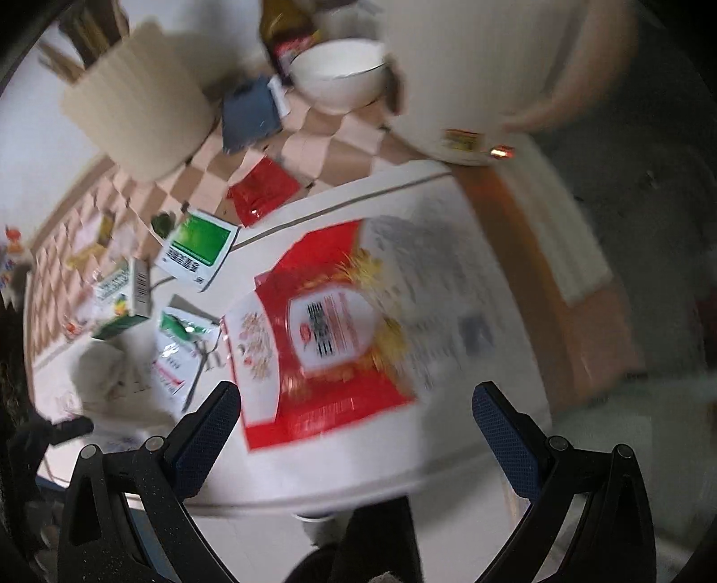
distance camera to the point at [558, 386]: 14.1 centimetres
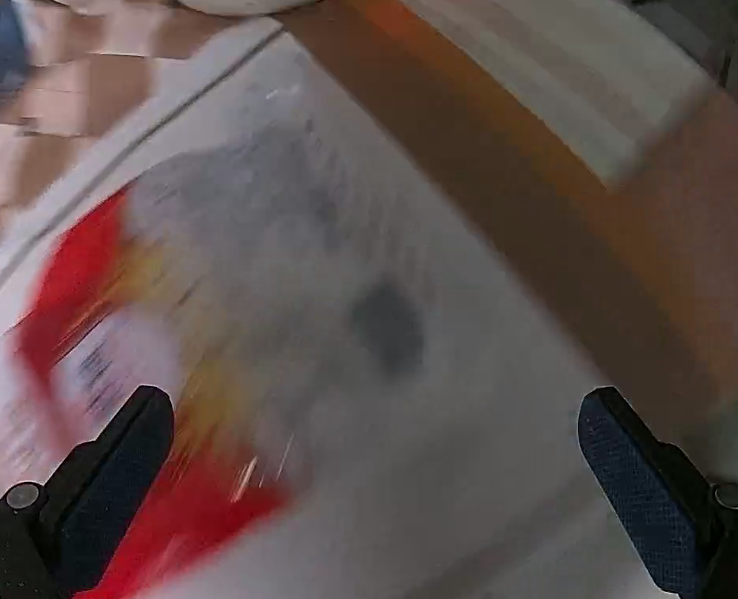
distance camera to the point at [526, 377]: 15.6 centimetres
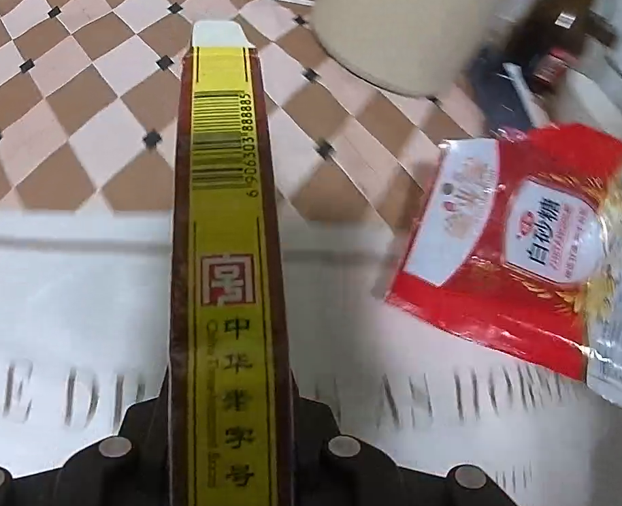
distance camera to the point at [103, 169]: 28.9 centimetres
